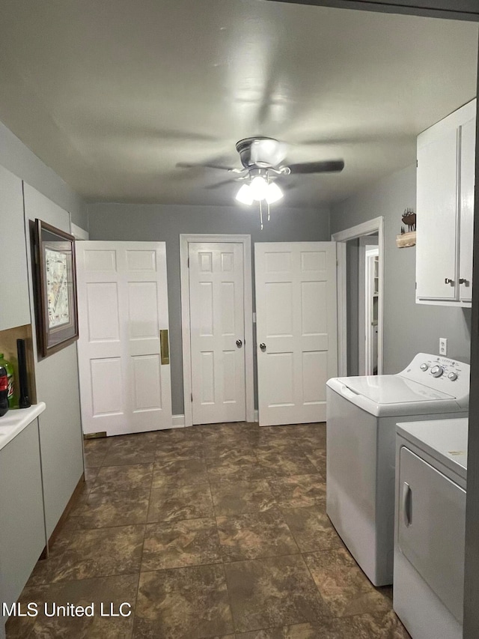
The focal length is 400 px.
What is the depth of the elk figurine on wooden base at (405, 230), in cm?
279.9
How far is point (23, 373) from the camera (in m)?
2.094
